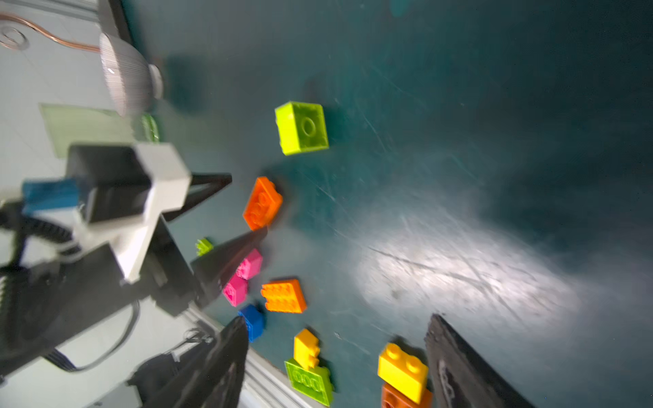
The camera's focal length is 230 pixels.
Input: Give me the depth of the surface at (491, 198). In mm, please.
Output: I'd say 123mm.
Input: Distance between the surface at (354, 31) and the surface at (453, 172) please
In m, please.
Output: Straight line: 0.110m.
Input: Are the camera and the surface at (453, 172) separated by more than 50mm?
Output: yes
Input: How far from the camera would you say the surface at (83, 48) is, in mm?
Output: That's 560mm.
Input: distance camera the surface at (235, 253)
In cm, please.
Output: The depth is 22.5cm.
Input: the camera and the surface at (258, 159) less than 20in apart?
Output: yes
